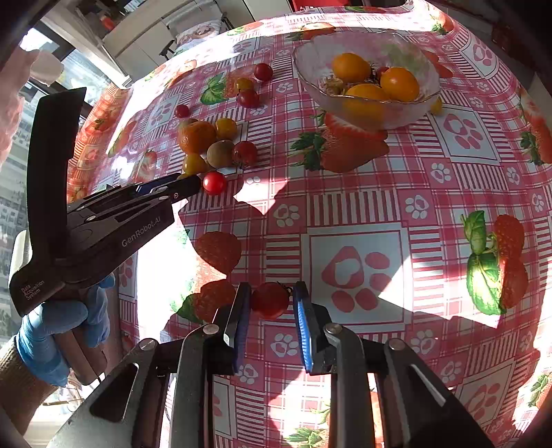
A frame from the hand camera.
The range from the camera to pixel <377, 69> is 14 cm.
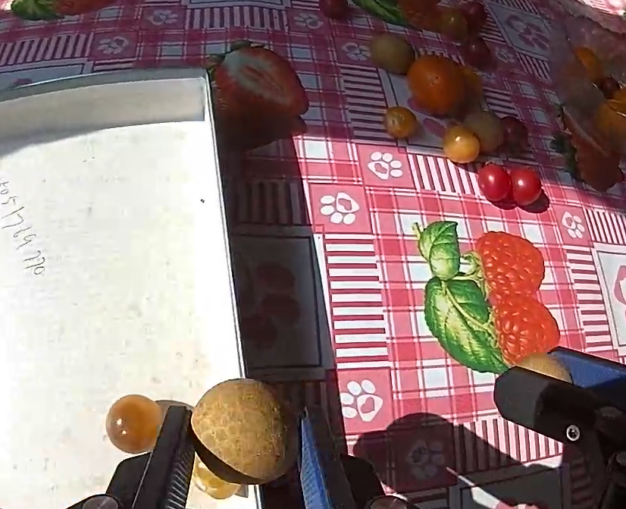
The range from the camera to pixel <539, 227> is 26 cm.
